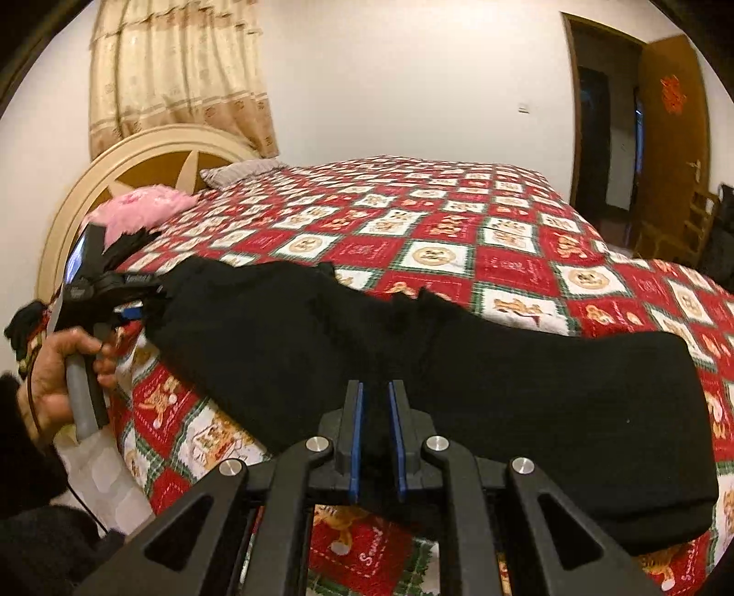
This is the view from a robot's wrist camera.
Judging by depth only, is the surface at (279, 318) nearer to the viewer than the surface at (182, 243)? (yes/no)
Yes
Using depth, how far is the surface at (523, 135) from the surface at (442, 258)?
2191 mm
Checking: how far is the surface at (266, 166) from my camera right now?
1634 mm
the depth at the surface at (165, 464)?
146 mm
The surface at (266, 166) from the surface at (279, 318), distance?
1844 mm
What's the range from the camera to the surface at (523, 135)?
1639 mm
